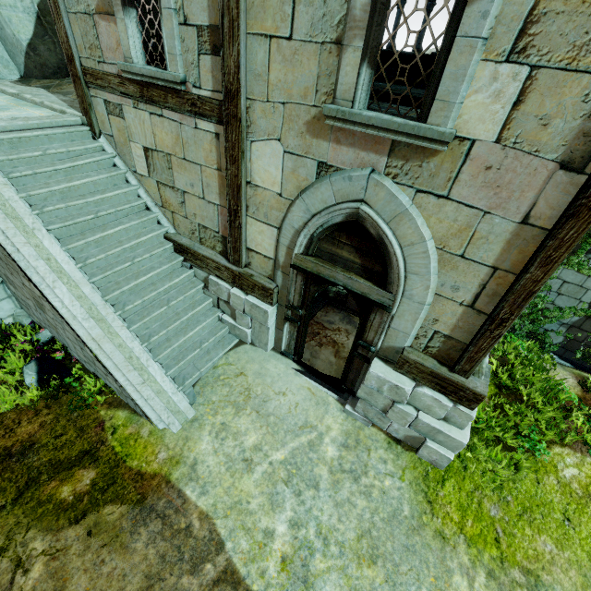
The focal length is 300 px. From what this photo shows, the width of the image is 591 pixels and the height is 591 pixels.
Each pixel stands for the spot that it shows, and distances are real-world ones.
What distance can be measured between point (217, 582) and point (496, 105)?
6.27m

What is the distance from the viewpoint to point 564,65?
2.43 meters

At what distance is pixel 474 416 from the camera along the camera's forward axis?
4.32m

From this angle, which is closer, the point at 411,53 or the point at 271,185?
the point at 271,185

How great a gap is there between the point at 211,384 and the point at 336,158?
15.4 ft

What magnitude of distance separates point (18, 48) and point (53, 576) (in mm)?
12048

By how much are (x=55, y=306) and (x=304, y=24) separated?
5386mm

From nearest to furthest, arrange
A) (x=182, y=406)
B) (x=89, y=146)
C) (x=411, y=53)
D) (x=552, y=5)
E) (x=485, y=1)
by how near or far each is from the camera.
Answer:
1. (x=552, y=5)
2. (x=485, y=1)
3. (x=182, y=406)
4. (x=89, y=146)
5. (x=411, y=53)

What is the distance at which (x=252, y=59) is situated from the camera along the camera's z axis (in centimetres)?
378

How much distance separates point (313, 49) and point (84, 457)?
6.62 metres

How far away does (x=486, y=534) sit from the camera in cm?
450

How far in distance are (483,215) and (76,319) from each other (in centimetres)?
611

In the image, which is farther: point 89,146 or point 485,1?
point 89,146

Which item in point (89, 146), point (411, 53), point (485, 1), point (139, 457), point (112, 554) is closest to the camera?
point (485, 1)

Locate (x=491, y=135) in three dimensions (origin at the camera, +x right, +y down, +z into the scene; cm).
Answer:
(192, -157, 289)

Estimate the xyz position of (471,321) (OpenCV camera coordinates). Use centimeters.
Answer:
(234, 35, 394)

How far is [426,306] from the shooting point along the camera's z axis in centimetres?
413

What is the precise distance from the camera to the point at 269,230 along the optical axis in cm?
507

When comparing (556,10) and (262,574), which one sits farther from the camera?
(262,574)

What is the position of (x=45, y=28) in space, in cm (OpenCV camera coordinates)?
(-673, -720, 796)

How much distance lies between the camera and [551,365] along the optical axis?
7141 millimetres

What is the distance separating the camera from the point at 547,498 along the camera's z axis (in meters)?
4.85

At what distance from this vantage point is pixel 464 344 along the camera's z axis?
4.16 metres
